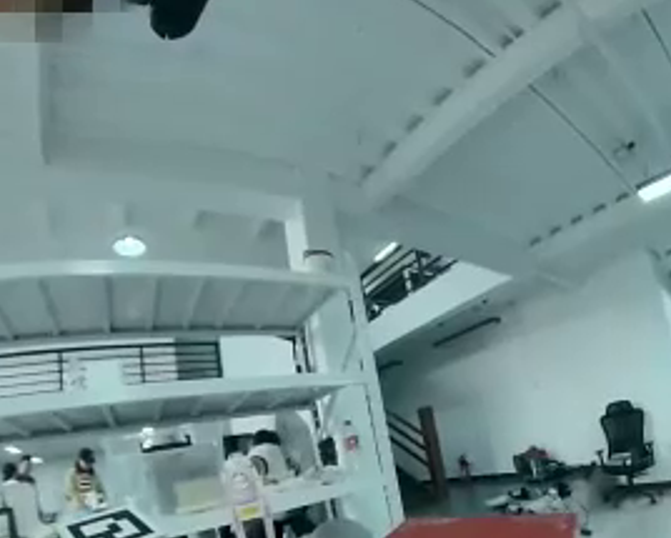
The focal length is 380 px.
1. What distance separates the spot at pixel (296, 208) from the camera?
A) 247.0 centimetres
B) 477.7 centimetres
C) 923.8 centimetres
A
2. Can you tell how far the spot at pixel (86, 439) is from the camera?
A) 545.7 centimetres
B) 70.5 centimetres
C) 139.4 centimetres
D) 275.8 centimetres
C
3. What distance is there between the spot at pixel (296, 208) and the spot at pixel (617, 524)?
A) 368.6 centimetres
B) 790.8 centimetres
A
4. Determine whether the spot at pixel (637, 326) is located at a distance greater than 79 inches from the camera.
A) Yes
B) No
A
